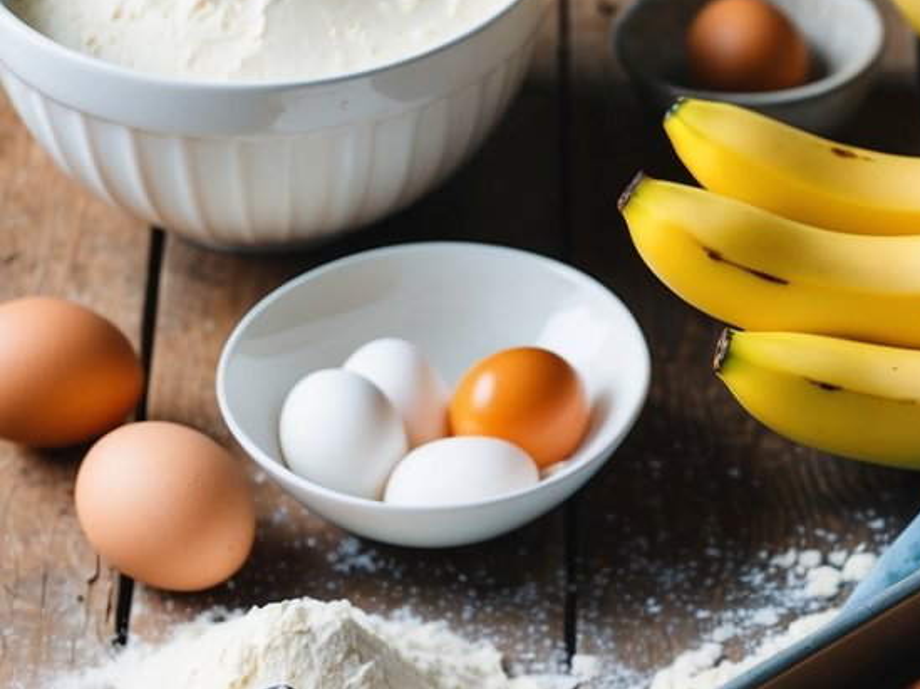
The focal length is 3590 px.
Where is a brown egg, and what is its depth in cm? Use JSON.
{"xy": [166, 507], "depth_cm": 104.6}
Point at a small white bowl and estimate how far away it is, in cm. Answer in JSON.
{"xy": [451, 339], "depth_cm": 114.4}
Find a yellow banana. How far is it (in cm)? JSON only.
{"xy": [904, 267], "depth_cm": 109.8}
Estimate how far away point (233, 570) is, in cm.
107.1
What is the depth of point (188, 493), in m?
1.049
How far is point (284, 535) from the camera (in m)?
1.094
